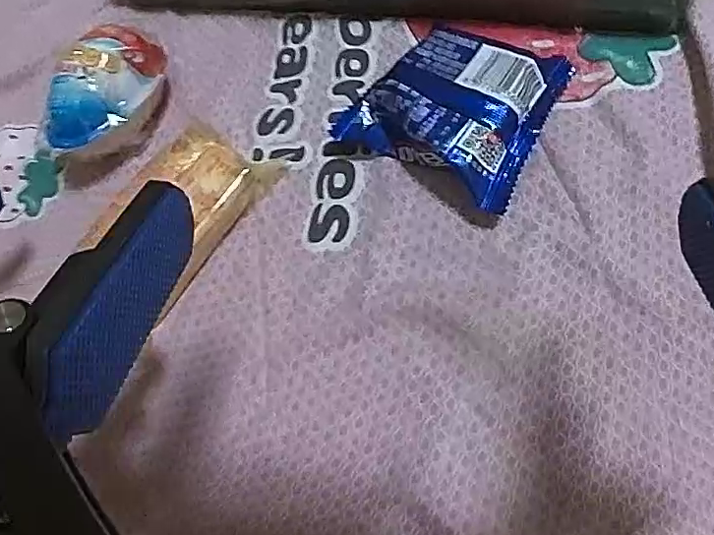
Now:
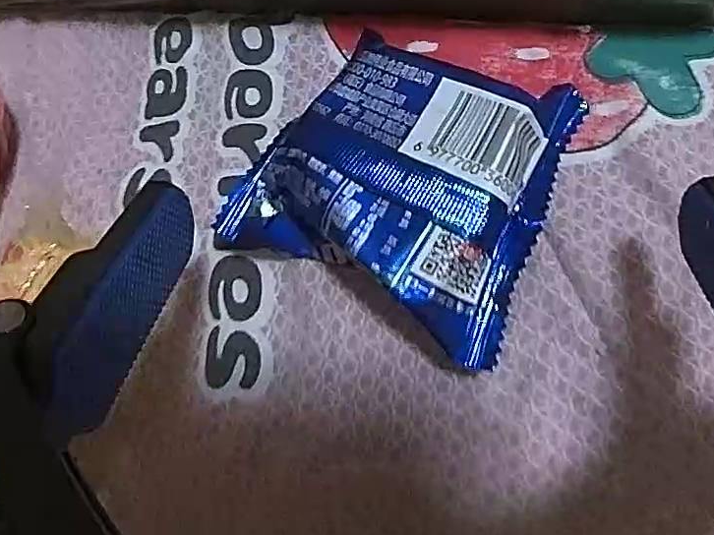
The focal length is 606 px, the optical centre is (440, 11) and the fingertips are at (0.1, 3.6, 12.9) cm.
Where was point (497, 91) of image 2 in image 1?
[516, 52]
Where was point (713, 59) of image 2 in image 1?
[666, 52]
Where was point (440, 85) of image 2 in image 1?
[481, 47]
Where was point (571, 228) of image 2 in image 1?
[560, 144]
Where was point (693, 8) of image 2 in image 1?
[655, 18]
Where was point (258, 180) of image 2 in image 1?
[359, 106]
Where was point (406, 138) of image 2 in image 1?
[458, 76]
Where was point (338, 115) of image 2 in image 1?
[417, 63]
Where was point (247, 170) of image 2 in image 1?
[349, 106]
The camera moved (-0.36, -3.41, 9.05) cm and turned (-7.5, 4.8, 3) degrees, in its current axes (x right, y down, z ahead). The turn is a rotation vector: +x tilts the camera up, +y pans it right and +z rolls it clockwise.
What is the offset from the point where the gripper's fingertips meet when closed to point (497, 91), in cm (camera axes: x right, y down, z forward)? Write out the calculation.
Same point in image 1: (516, 52)
Lens distortion: small
Corrected for the turn = (516, 52) rotated by (7.5, -4.8, -3) degrees = (465, -30)
Shift in y = -30 - 91 = -121 px
Pixels from centre = -30 - 11 = -41 px
Depth = (focal length * move down - pixels from centre * move ahead) / shift = (606 * (-3.41) - (-41) * 9.05) / (-121) = (-2066.46 - (-371.05)) / (-121) = -1695.41 / (-121) = 14.0 cm
Right of the camera = (x - centre x) * depth / focal length = (497 - 440) * 14.0 / 606 = 1.3 cm
Down from the camera = (y - centre y) * depth / focal length = (91 - 11) * 14.0 / 606 = 1.8 cm
From the fingertips = (right, down, depth) - fingertips = (1.3, 1.8, 14.0) - (0.1, 3.6, 12.9) = (1.2, -1.8, 1.1) cm
Between the fingers? maybe
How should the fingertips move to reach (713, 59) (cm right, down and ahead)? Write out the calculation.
Same point in image 1: (666, 52)
Lens distortion: large, but it has little effect on this depth
Corrected for the turn = (666, 52) rotated by (7.5, -4.8, -3) degrees = (610, -38)
Shift in x = 610 - 713 = -103 px
Pixels from centre = 610 - 440 = 170 px
Depth = (focal length * move right - pixels from centre * move ahead) / shift = (606 * (-0.36) - 170 * 9.05) / (-103) = (-218.16 - 1538.5) / (-103) = -1756.66 / (-103) = 17.1 cm
Right of the camera: about 8.3 cm
Down from the camera: about 1.5 cm
From the fingertips = (right, down, depth) - fingertips = (8.3, 1.5, 17.1) - (0.1, 3.6, 12.9) = (8.2, -2.1, 4.2) cm
Between the fingers? no
